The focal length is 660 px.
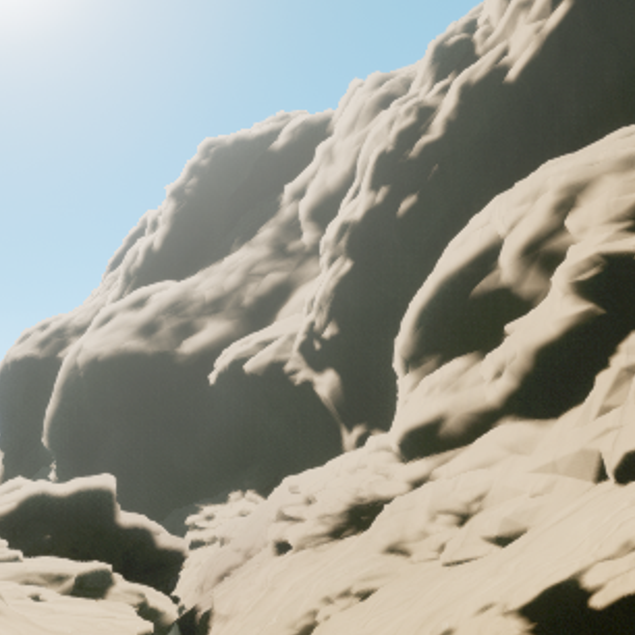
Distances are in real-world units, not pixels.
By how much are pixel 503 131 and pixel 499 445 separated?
85.9ft

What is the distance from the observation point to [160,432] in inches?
2674

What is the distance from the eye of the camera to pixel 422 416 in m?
27.9

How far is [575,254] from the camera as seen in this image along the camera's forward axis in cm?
2260

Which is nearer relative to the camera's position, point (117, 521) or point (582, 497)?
point (582, 497)

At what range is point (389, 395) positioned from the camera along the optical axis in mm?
47391

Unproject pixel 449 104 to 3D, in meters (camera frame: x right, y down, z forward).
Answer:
(8.53, -14.10, 46.77)

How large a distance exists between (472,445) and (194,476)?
43867 mm

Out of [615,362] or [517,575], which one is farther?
[615,362]

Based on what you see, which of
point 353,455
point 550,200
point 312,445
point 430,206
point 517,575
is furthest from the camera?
point 312,445

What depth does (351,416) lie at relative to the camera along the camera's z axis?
4665 cm

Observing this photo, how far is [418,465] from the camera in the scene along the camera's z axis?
2710cm

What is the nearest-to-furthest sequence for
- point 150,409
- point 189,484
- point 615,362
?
1. point 615,362
2. point 189,484
3. point 150,409

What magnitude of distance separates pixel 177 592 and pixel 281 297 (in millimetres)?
34922

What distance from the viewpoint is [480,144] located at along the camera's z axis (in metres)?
44.9

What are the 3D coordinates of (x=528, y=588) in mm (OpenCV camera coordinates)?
(3509, 4628, 11519)

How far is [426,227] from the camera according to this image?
156ft

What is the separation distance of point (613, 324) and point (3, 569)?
18.5m

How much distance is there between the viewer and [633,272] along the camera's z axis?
20.7 m

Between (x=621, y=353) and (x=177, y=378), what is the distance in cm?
5482

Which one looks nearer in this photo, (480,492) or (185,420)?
(480,492)

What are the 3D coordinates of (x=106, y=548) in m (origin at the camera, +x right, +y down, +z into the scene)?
(-9.79, 10.76, 29.26)

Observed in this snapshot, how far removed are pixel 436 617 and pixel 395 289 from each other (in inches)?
1490
